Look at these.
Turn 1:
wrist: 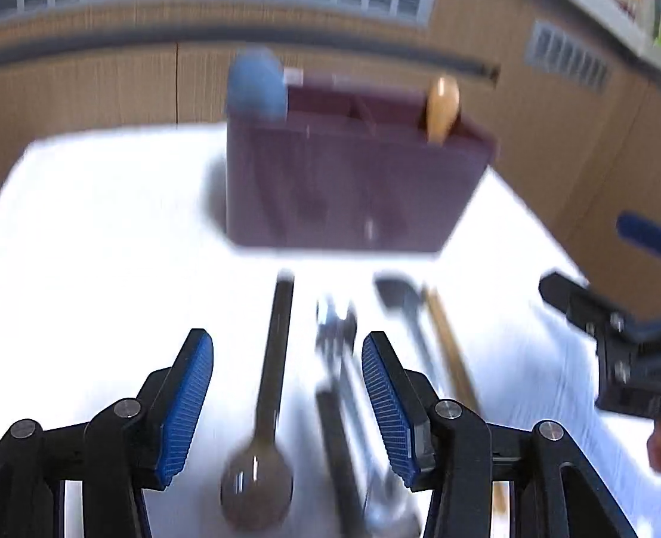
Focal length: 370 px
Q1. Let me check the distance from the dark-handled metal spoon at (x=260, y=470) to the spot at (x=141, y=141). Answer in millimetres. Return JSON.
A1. {"answer_mm": 334}

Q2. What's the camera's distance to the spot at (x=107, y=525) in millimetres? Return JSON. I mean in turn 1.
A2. {"answer_mm": 42}

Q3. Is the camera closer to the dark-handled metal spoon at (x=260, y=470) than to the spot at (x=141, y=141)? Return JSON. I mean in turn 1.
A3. {"answer": true}

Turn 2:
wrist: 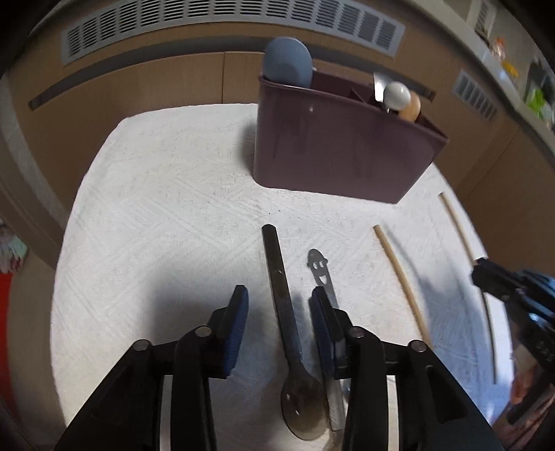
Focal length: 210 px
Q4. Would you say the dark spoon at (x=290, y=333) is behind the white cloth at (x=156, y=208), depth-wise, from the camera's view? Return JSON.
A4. {"answer": false}

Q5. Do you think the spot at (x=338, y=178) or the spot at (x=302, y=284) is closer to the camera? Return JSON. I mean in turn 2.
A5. {"answer": "spot at (x=302, y=284)"}

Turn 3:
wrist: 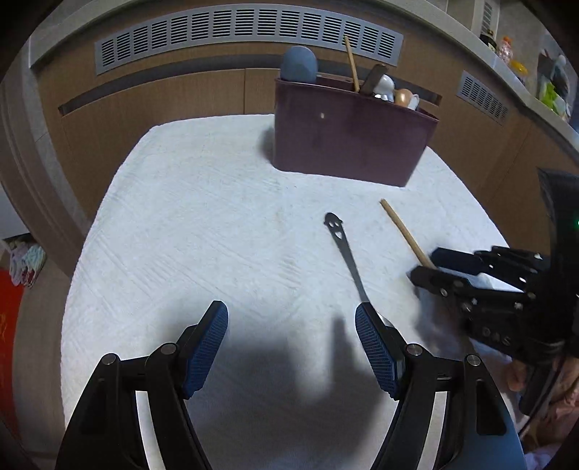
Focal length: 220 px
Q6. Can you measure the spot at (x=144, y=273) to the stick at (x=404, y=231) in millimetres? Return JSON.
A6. {"answer_mm": 240}

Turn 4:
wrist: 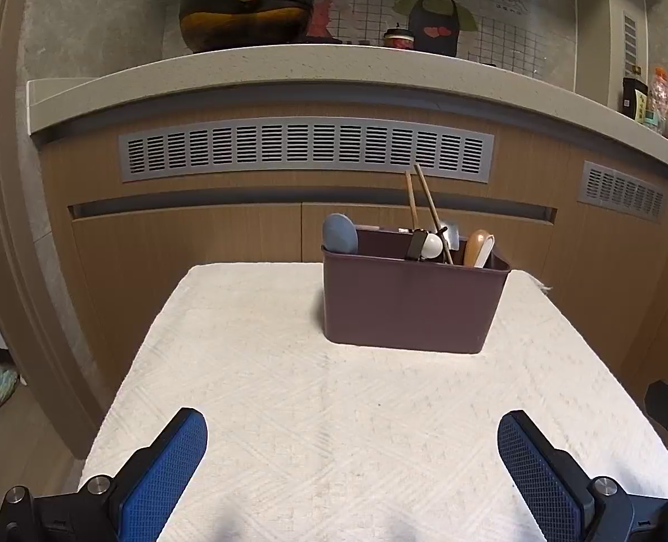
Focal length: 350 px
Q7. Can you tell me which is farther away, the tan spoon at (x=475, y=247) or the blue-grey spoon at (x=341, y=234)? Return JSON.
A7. {"answer": "tan spoon"}

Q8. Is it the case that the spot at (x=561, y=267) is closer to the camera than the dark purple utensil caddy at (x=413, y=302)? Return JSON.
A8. {"answer": false}

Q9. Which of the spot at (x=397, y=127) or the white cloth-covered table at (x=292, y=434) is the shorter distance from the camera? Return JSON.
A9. {"answer": "white cloth-covered table at (x=292, y=434)"}

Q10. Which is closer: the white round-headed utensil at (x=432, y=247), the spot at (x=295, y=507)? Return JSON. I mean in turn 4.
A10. {"answer": "spot at (x=295, y=507)"}

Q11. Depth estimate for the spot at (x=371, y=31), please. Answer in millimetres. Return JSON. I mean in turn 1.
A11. {"answer_mm": 358}

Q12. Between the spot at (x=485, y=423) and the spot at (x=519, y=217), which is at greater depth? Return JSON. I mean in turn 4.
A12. {"answer": "spot at (x=519, y=217)"}

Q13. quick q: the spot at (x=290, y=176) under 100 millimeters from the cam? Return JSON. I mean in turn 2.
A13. {"answer": false}

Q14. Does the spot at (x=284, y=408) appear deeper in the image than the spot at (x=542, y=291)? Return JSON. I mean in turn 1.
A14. {"answer": true}

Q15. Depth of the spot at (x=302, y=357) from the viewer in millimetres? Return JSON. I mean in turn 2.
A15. {"answer_mm": 129}

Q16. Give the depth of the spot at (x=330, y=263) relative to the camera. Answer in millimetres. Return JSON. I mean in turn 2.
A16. {"answer_mm": 173}

